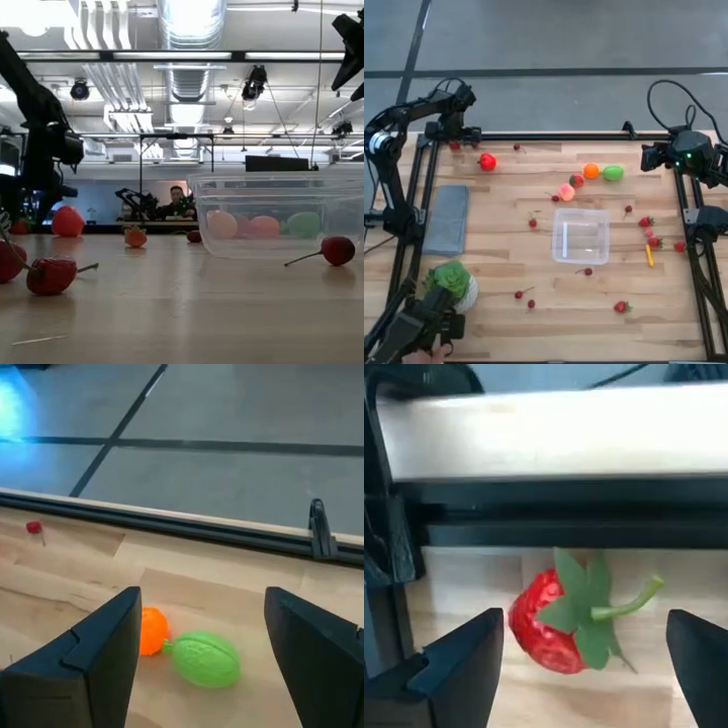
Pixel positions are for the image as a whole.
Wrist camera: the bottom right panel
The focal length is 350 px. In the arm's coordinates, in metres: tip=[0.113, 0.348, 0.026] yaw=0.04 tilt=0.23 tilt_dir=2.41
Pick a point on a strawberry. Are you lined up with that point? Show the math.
Strawberry: pixel (553, 624)
Spot straight below the gripper: (586, 623)
Error right in the picture ≈ -0.010 m
Error up in the picture ≈ 0.000 m
Picture right, in the arm's axes = (cos(yaw), sin(yaw)) = (cos(0.04), sin(0.04)) = (0.999, 0.040)
Picture up, in the arm's axes = (-sin(yaw), cos(yaw)) = (-0.040, 0.999)
Move = error right · picture right + error up · picture up = -0.010 · (0.999, 0.040) + 0.000 · (-0.040, 0.999) = (-0.010, 0.000) m
New position = tip + move = (0.113, 0.348) + (-0.010, 0.000) = (0.103, 0.348) m
Length of the move = √((-0.010)² + 0.000²) = 0.010 m
Lined up (within 0.02 m)? 0.010 < 0.02, so yes
